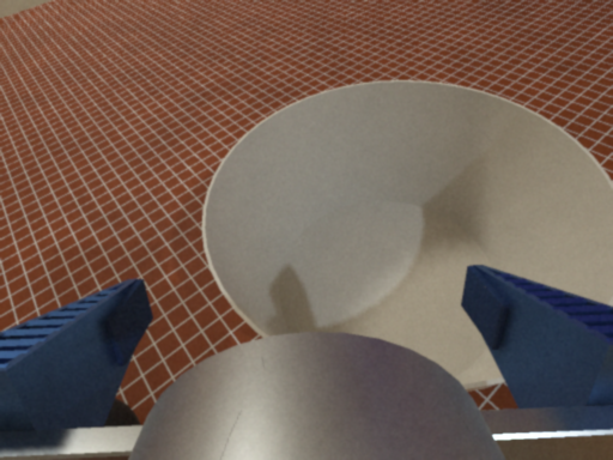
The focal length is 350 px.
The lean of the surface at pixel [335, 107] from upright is 9°.
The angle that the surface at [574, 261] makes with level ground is 77°.
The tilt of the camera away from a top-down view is 39°.
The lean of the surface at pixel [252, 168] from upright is 11°.
